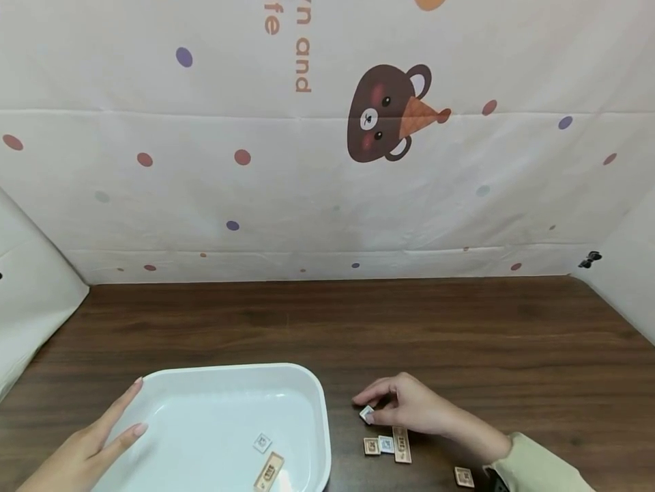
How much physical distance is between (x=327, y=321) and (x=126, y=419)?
1.044 ft

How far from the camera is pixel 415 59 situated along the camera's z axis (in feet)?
1.076

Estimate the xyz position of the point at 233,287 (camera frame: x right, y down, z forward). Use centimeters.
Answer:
(-18.8, 9.2, 61.9)

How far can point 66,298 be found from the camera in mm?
518

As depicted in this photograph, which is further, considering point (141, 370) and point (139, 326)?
point (139, 326)

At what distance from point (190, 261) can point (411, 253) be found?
39.5 centimetres

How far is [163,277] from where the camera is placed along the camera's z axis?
0.581 metres

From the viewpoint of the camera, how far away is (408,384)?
0.387 meters

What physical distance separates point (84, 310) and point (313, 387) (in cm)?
44.5

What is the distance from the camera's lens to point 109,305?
1.815 feet

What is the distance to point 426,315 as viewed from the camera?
57.9 cm

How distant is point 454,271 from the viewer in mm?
649

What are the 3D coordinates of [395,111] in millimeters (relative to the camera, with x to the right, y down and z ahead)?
(77, -171, 368)

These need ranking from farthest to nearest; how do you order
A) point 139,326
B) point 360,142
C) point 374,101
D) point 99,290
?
point 99,290 > point 139,326 > point 360,142 > point 374,101

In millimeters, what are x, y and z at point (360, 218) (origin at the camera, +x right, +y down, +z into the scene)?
(50, -48, 493)

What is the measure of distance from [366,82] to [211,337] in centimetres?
46.6

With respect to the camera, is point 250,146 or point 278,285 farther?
point 278,285

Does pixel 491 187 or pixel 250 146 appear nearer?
pixel 250 146

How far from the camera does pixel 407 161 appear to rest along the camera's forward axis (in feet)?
1.396

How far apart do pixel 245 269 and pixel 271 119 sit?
32.2 centimetres

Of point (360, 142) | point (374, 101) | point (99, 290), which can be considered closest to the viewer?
point (374, 101)

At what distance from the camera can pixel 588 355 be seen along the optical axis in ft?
1.729

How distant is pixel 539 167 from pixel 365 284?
357 mm
